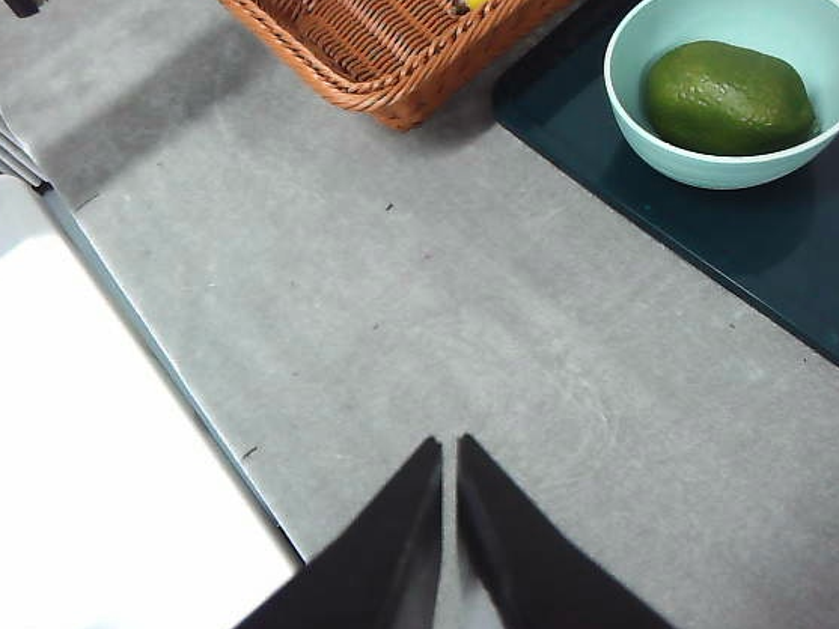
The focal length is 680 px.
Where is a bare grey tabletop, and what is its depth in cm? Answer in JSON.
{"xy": [449, 315], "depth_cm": 36.3}
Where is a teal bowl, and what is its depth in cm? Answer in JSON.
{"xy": [662, 18], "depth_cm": 35.9}
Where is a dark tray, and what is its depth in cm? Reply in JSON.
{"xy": [796, 268], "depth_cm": 33.1}
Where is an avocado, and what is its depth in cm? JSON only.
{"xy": [729, 97], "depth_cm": 32.6}
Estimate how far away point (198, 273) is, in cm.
41.1
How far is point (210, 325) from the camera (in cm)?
39.3
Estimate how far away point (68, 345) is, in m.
0.407
